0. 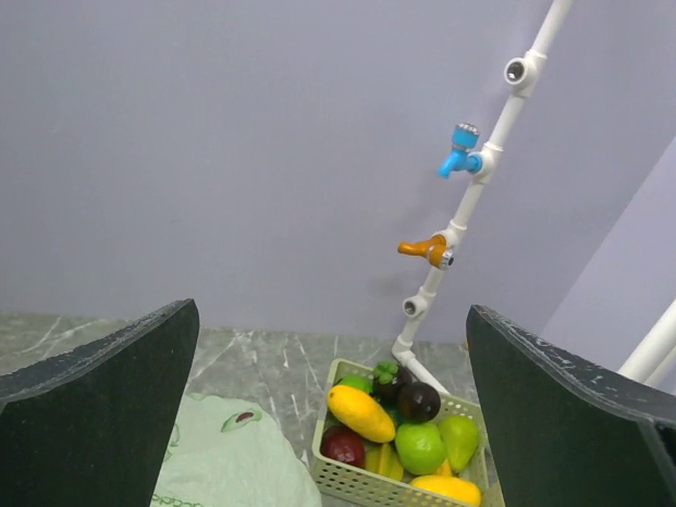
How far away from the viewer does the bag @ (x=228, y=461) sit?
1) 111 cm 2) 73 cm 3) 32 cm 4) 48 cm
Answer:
4)
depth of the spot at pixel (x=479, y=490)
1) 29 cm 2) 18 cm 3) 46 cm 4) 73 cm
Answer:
4)
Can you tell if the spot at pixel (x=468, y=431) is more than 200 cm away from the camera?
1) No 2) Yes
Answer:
1)
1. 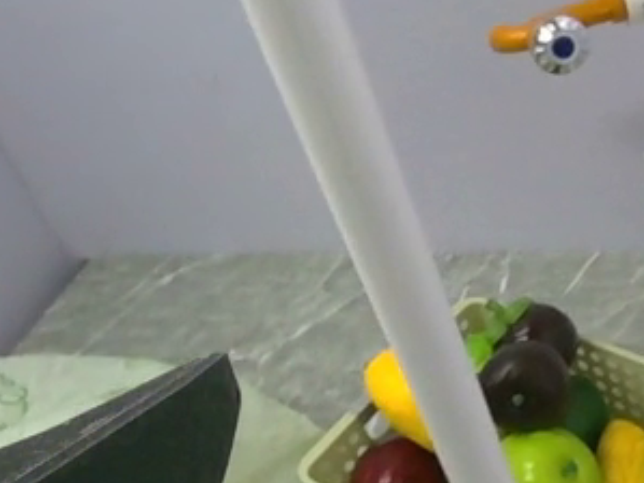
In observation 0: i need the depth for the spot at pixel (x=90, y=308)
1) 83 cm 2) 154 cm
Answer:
1)
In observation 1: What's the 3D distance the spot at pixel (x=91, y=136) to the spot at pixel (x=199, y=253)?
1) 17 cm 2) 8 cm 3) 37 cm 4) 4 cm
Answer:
1)
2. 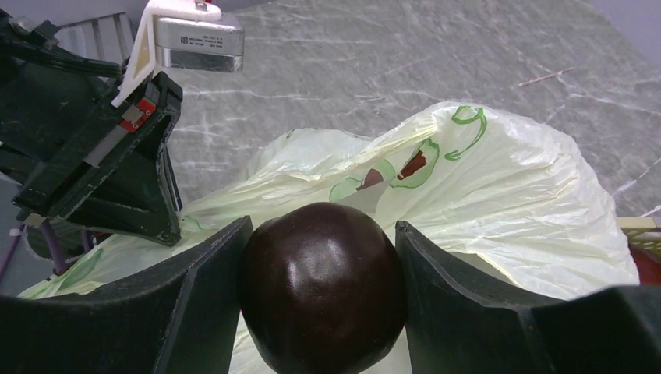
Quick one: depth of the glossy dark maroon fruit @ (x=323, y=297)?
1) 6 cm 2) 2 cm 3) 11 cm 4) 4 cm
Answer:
3)
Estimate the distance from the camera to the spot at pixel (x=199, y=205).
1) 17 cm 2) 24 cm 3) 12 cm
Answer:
2)
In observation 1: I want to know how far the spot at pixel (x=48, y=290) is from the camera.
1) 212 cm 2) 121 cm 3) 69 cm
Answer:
2)
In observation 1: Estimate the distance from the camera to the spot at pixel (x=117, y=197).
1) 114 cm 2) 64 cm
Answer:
1)
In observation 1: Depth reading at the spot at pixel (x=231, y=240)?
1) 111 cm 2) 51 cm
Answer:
1)
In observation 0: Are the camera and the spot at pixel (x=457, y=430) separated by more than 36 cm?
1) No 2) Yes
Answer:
2)
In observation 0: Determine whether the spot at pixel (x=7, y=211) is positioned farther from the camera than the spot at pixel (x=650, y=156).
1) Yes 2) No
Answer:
2)
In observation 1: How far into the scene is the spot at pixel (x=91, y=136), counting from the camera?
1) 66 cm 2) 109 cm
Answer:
2)
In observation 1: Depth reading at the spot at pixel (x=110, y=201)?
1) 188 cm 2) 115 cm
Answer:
2)
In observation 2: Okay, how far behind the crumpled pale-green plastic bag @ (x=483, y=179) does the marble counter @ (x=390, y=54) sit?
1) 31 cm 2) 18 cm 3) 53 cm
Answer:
1)
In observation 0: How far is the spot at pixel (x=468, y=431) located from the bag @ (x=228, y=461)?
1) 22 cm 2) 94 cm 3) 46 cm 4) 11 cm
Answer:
3)
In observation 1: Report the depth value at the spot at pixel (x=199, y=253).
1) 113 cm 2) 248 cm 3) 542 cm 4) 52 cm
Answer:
1)
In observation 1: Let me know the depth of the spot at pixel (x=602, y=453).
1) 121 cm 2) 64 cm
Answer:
2)
